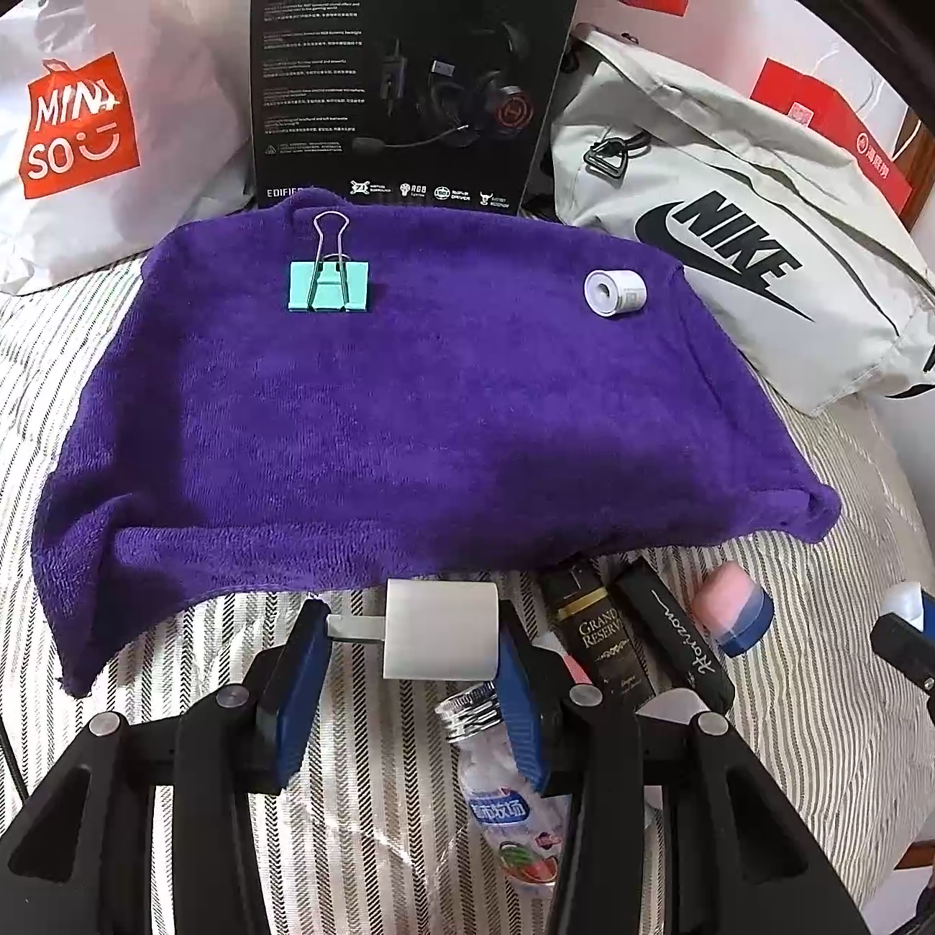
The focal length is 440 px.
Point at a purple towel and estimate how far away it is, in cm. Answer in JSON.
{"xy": [414, 417], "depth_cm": 18.9}
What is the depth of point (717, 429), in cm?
21.0
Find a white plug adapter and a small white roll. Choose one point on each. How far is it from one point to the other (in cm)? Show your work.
White plug adapter: at (439, 639), depth: about 10.2 cm
Small white roll: at (614, 290), depth: about 22.5 cm
Difference across the image: about 19.8 cm
Depth difference = 22.5 - 10.2 = 12.3 cm
Total distance = sqrt(difference across the image^2 + depth difference^2) = sqrt(19.8^2 + 12.3^2) = 23.3 cm
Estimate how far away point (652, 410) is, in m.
0.21
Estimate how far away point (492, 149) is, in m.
0.25
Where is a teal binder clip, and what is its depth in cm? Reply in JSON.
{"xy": [330, 285], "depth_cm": 21.0}
